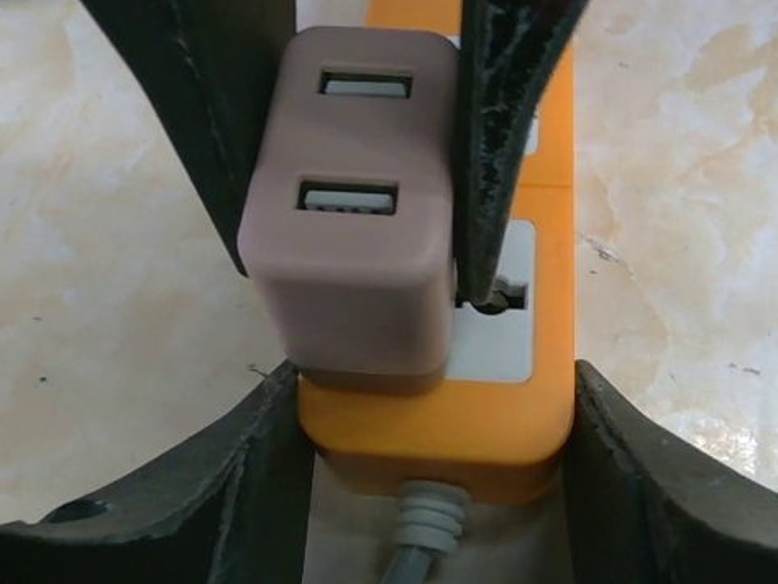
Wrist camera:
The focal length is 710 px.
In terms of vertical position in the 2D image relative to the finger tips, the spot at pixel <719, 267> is further up.
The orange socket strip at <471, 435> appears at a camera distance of 12 centimetres.
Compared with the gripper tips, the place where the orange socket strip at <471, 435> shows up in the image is lower.
